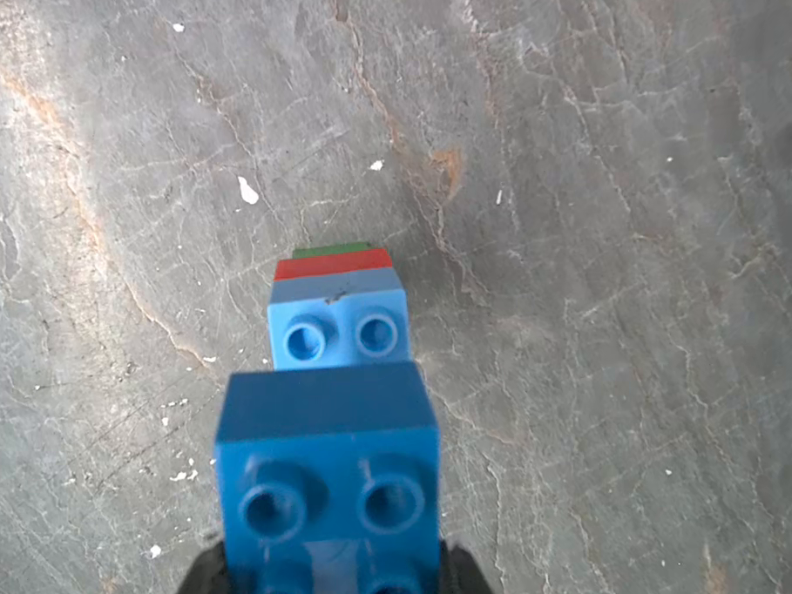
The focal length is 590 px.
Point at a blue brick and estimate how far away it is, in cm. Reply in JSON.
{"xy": [324, 435], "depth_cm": 8.2}
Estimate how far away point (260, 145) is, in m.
0.237
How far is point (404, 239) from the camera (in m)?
0.247
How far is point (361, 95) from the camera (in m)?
0.234
